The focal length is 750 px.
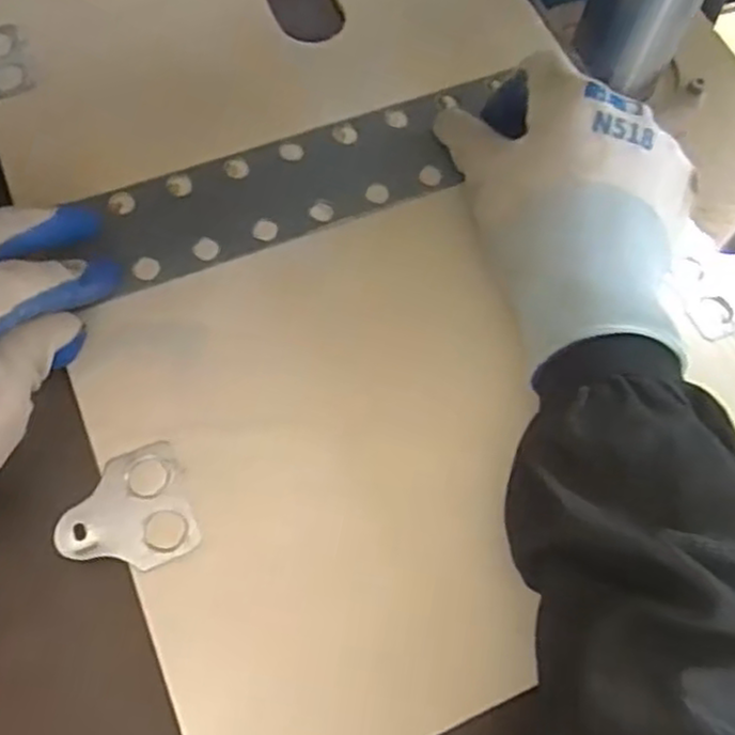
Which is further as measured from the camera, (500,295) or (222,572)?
(500,295)

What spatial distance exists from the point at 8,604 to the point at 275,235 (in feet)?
0.646

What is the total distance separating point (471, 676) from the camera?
28.7 centimetres

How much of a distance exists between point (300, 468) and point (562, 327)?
0.402ft

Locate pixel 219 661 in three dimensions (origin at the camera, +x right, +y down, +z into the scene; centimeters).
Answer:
(-5.6, 11.2, 28.7)

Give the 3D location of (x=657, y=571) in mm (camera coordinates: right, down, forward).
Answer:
(90, 63, 234)

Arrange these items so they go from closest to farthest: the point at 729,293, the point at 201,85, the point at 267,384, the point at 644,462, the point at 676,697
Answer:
the point at 676,697 → the point at 644,462 → the point at 267,384 → the point at 729,293 → the point at 201,85

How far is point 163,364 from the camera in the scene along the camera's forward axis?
33.4 cm

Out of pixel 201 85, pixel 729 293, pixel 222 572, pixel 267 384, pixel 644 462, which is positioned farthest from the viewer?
pixel 201 85

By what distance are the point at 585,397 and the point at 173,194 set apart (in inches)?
8.79

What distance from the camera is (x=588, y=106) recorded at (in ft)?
1.027

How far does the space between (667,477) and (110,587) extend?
0.213m

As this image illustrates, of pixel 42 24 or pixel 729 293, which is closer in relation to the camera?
pixel 729 293

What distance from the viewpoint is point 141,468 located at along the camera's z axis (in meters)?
0.315

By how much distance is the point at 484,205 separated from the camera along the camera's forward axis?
339 mm

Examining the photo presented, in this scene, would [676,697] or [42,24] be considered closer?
[676,697]

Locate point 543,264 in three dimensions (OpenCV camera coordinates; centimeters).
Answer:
(7.3, -4.3, 31.3)

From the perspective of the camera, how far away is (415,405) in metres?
0.320

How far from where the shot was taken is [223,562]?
0.984 ft

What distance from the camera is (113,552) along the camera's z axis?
300mm

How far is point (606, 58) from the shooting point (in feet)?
1.702

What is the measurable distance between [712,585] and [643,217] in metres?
0.161

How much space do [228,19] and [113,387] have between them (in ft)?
0.772
